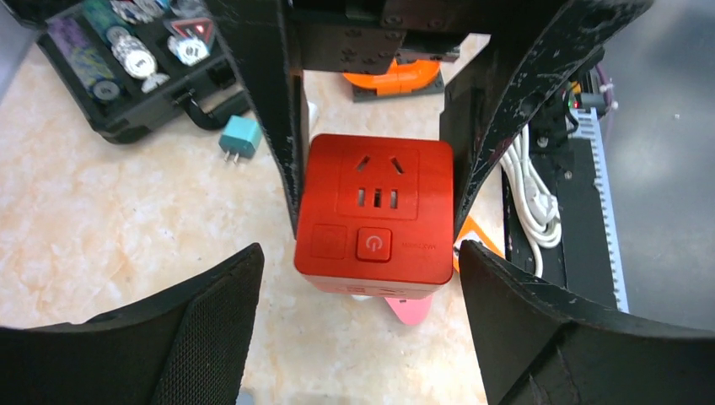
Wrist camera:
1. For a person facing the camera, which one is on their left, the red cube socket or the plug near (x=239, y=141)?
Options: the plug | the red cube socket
the red cube socket
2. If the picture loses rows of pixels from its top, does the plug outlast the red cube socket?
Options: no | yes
no
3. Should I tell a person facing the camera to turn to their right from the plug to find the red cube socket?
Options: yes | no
no
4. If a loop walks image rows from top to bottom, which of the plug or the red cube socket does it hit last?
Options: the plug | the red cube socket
the red cube socket
